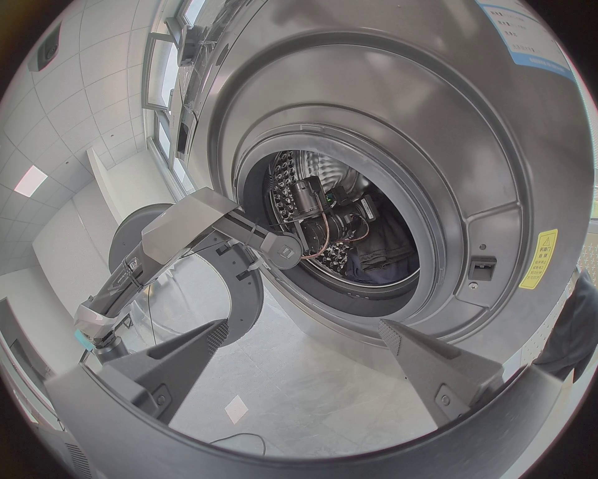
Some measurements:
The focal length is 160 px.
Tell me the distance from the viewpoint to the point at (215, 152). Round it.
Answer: ~22 cm
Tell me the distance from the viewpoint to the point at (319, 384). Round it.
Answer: ~41 cm
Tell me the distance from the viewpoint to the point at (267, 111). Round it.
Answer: ~13 cm
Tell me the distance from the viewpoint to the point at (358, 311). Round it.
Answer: ~27 cm
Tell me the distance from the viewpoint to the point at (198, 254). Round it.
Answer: ~32 cm
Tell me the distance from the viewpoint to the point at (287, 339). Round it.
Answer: ~63 cm
